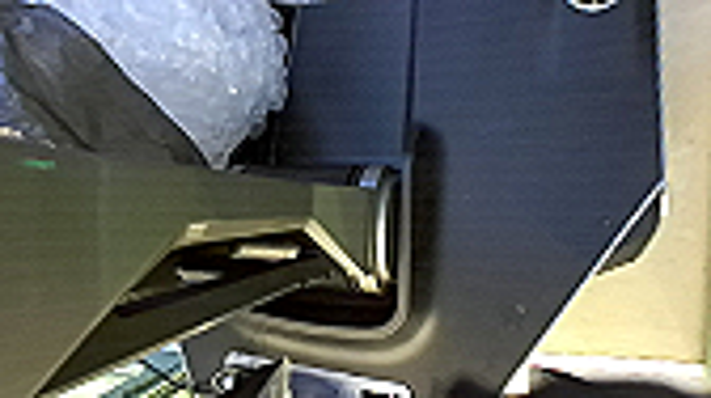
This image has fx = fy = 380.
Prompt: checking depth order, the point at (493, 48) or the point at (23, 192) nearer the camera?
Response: The closer one is the point at (23, 192).

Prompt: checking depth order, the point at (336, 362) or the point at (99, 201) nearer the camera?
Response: The closer one is the point at (99, 201).

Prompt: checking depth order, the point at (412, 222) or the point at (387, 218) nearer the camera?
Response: The closer one is the point at (387, 218).

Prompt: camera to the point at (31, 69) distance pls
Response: Around 0.218 metres.

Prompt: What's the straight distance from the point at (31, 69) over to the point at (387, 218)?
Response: They're about 0.252 metres apart.

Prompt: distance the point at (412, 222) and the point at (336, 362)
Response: My estimate is 0.166 metres.

